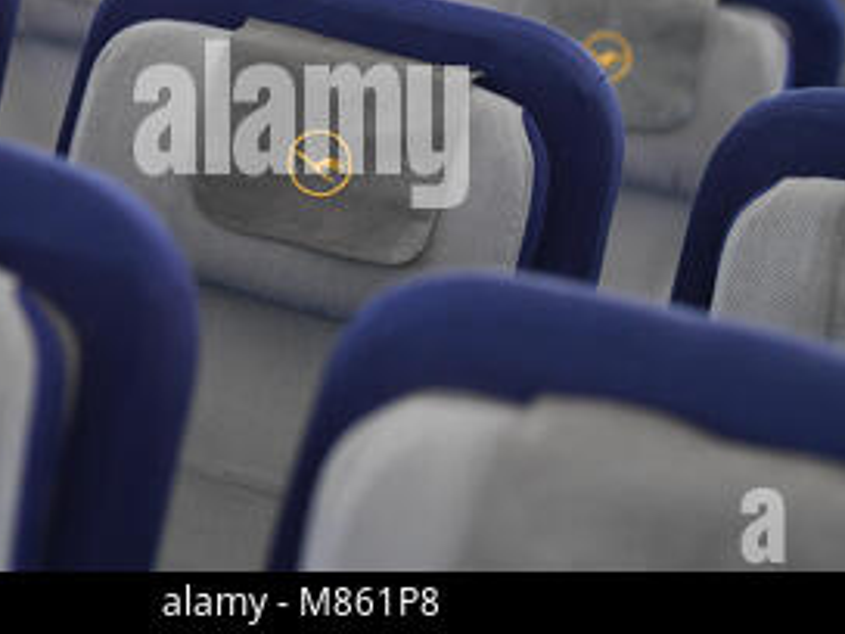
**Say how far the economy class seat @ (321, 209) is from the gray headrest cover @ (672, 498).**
around 1.7 ft

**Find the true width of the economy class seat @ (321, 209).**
around 1.5 ft

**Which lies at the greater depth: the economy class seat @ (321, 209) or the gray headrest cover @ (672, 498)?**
the economy class seat

